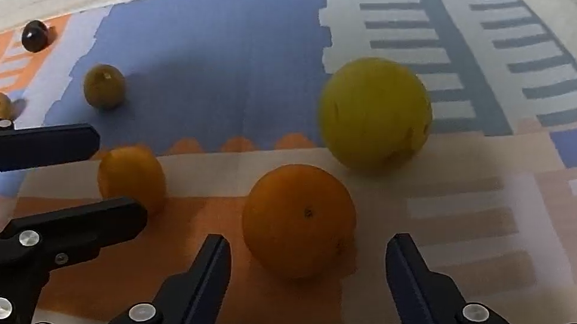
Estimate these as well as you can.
1. Vertical direction only, in the image: which way is the yellow-green fruit at (373,105) from the orange at (297,212), up or down?
Up
2. Is the yellow-green fruit at (373,105) thinner than 2.9 centimeters across? Return a boolean.
False
3. width of the orange at (297,212) more than 7 centimeters? Return a boolean.
False
